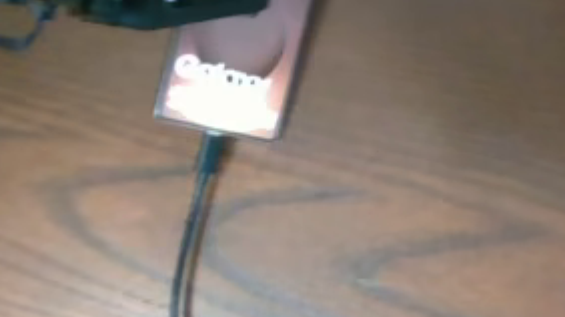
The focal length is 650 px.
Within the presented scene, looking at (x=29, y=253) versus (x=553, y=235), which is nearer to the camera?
(x=553, y=235)

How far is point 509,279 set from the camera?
1.230ft

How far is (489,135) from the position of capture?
39.0 centimetres

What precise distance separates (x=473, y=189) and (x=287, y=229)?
0.111m

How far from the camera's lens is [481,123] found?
0.392m

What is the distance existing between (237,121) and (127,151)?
0.260ft

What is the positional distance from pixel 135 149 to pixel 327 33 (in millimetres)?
143

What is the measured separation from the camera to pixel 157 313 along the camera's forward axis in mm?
391

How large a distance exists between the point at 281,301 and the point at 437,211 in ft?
0.344

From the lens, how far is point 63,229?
406mm

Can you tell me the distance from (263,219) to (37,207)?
146mm

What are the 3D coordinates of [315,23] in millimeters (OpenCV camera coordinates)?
(21, -87, 414)

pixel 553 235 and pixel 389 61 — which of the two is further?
pixel 389 61

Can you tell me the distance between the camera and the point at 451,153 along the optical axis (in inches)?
15.39

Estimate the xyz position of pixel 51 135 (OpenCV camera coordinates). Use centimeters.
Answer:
(-15.2, -1.5, 41.7)

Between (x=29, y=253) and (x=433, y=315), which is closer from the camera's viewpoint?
(x=433, y=315)

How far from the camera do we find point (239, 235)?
394 millimetres

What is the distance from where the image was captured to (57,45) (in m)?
0.428

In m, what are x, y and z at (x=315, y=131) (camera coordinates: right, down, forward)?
(0.020, -0.017, 0.401)

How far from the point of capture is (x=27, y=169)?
1.361ft

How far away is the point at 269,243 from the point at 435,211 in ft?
0.325
